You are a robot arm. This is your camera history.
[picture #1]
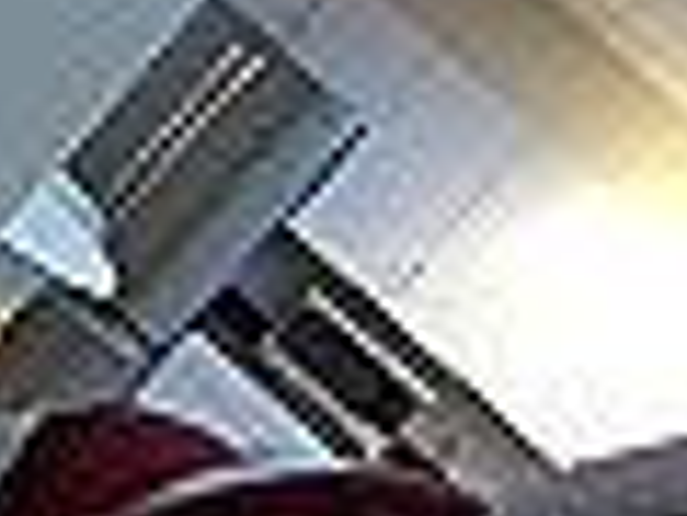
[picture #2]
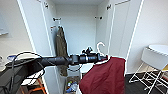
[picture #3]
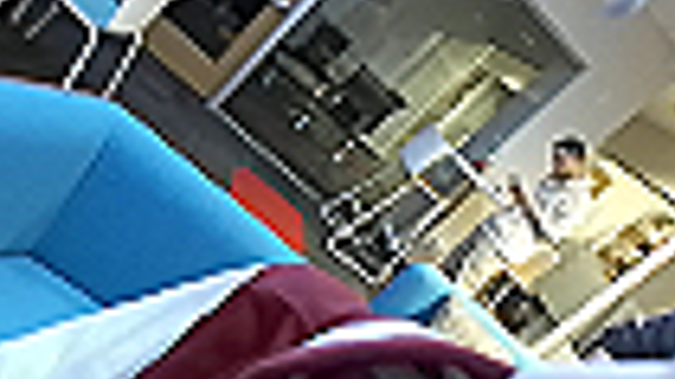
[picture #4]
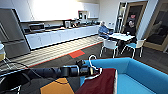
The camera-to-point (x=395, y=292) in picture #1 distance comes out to 421 centimeters.
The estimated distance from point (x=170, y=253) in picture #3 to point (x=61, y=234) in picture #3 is 20 centimeters.
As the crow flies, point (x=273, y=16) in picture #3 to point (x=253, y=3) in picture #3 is 21 centimeters.
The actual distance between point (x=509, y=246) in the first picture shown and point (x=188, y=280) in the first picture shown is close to 130 centimeters.
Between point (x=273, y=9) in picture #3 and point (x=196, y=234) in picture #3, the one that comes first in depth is point (x=196, y=234) in picture #3.
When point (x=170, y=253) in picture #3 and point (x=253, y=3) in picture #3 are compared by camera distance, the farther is point (x=253, y=3) in picture #3.
